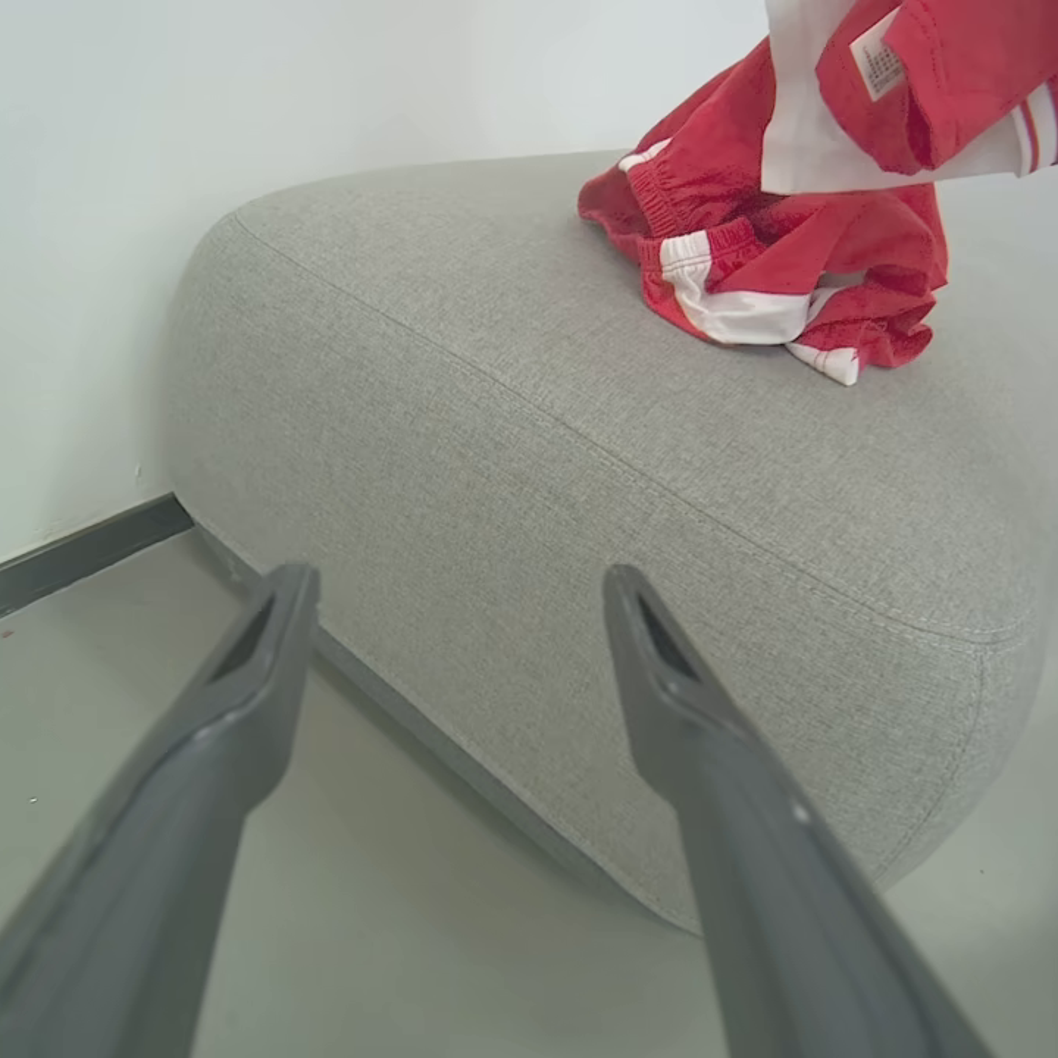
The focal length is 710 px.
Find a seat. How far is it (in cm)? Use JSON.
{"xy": [538, 428], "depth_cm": 36.1}
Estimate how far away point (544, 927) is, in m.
0.499
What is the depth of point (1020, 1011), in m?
0.520
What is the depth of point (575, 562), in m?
0.357
